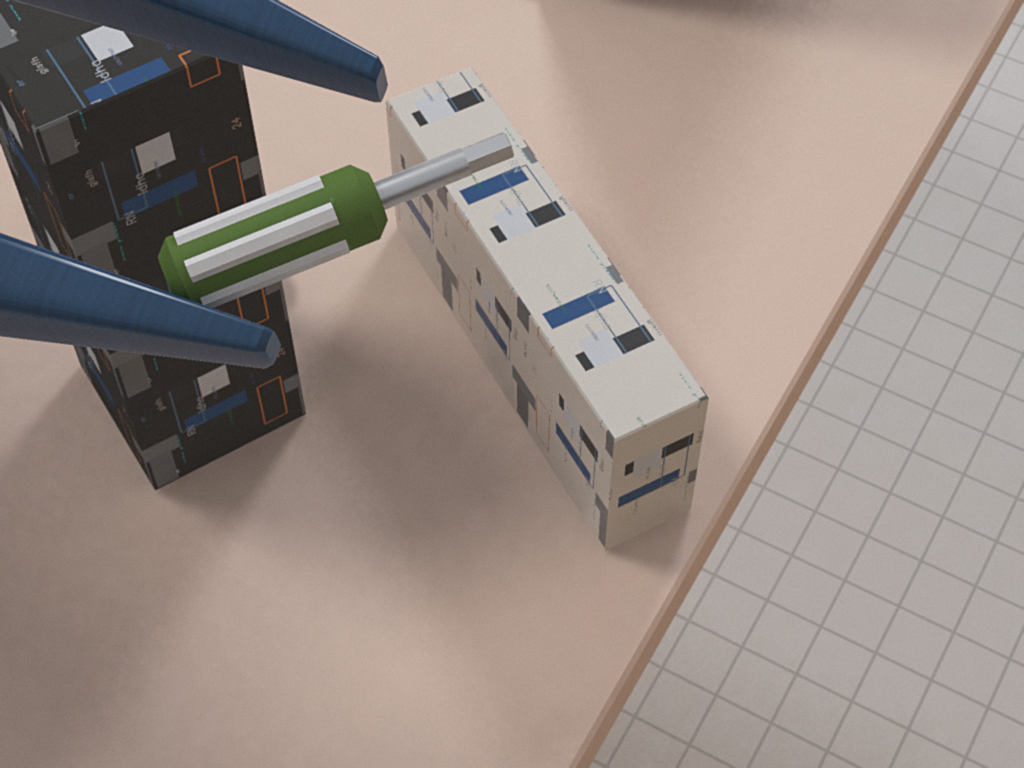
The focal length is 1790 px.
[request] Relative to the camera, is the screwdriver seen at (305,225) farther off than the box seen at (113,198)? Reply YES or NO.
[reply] NO
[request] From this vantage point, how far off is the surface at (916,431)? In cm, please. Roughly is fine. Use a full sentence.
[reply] The range from the camera to the surface at (916,431) is 157 cm.
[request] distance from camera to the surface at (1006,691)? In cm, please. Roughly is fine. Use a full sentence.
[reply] The image puts the surface at (1006,691) at a depth of 143 cm.
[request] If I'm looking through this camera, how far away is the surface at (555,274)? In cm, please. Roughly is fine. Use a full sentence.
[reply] The surface at (555,274) sits 66 cm from the camera.
